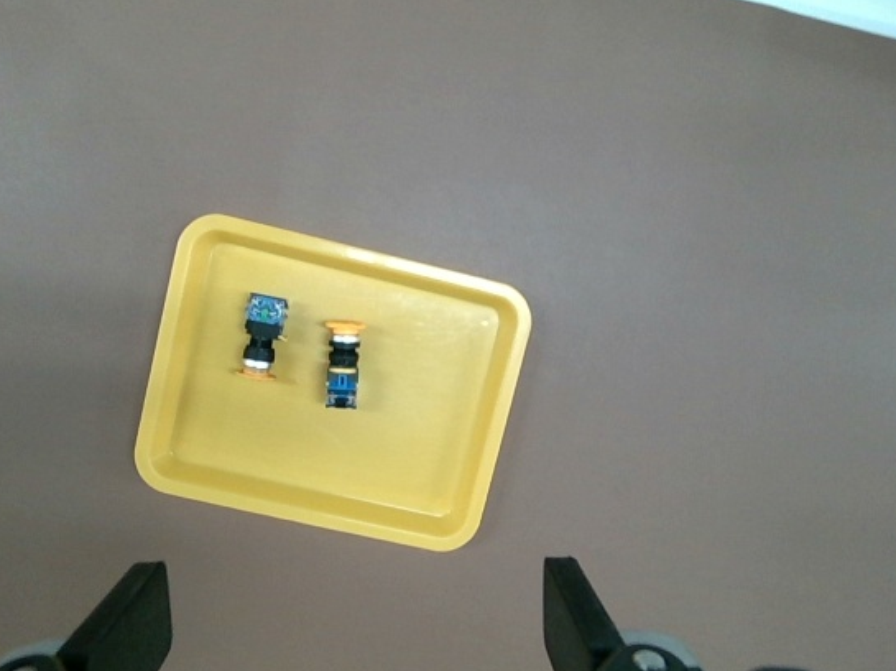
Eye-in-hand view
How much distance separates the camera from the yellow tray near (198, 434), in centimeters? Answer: 61.6 centimeters
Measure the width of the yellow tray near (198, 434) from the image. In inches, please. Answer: 13.0 inches
